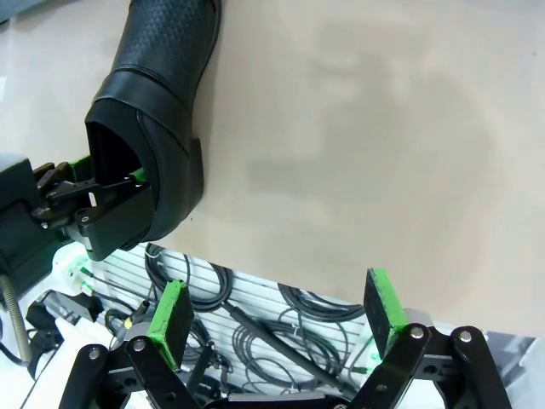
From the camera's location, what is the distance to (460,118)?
19.2 centimetres

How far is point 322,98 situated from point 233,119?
85 mm

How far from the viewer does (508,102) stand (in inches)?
6.63

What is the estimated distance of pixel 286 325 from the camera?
548 mm

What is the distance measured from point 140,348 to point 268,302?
1.560 feet

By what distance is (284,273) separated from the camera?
323mm

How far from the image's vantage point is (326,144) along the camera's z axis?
0.816 feet

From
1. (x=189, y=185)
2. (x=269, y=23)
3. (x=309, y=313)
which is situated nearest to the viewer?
(x=269, y=23)

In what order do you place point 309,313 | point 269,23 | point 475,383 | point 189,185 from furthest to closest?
1. point 309,313
2. point 189,185
3. point 269,23
4. point 475,383

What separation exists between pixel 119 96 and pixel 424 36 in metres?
0.22

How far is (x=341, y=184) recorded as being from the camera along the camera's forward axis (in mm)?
257

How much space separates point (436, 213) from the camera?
0.753 feet

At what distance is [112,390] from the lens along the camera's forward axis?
0.273 feet

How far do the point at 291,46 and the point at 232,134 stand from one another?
0.322 ft

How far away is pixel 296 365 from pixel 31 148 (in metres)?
0.64

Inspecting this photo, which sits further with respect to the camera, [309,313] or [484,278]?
[309,313]

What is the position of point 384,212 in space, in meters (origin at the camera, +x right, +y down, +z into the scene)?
(0.101, 0.001, 0.250)

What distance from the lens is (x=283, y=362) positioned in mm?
600

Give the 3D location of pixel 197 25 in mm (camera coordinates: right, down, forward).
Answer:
(-52, -142, 204)

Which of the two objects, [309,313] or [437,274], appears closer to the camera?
[437,274]

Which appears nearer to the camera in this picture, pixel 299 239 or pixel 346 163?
pixel 346 163

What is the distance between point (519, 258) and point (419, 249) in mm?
100

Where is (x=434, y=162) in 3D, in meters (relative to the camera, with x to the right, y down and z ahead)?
(0.132, -0.039, 0.215)
